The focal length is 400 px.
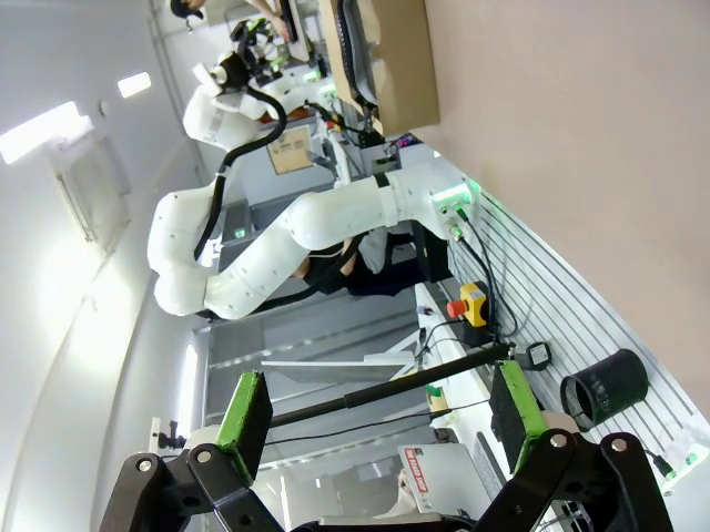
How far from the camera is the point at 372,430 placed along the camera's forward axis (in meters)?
2.83

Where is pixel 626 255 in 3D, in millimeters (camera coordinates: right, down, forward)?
(196, -14, 246)

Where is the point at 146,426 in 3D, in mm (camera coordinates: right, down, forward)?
(-1410, 1029, 2348)

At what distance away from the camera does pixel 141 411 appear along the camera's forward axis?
235.0 cm

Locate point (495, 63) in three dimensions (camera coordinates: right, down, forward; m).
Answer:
(0.135, -0.203, 0.335)

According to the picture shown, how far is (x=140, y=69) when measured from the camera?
382.9 centimetres

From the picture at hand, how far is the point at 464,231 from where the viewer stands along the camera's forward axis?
0.85 meters

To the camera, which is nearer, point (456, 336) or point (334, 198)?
point (334, 198)

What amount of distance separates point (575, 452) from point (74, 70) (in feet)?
12.14

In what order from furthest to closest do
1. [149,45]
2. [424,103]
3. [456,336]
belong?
[149,45] > [456,336] > [424,103]

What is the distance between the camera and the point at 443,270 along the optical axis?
2478 mm

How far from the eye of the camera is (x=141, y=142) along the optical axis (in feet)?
11.76

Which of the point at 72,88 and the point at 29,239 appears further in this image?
the point at 72,88

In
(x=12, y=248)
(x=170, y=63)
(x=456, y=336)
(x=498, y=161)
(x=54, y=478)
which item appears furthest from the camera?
(x=170, y=63)

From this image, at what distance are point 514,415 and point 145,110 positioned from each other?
4.83 metres

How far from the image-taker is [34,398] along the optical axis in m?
1.45

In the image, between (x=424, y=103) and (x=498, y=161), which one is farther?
(x=424, y=103)

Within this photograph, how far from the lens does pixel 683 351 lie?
20.0cm

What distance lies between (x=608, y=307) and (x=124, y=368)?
2.71m

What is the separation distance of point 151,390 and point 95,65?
113.29 inches

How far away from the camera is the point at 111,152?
112.84 inches

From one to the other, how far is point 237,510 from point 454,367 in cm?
55.8

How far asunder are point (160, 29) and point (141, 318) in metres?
4.35
